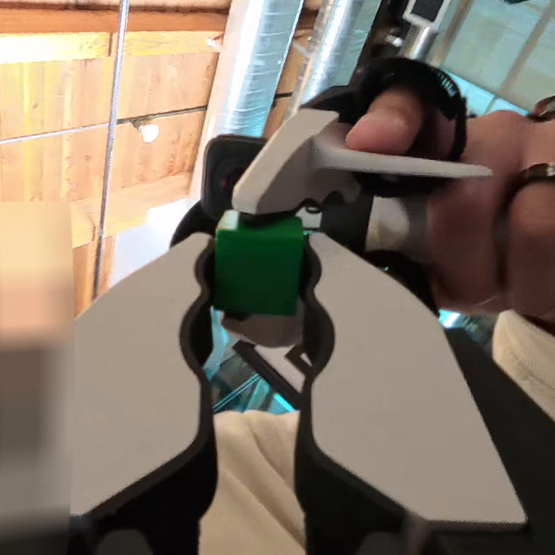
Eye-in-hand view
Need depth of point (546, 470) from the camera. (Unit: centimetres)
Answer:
7.0 cm.
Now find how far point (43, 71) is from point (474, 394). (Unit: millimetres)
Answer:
3198 mm.
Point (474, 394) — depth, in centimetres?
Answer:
8.1 cm.
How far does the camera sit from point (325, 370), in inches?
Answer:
3.3 in.
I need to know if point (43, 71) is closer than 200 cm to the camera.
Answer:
No.
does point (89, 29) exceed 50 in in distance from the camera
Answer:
Yes.
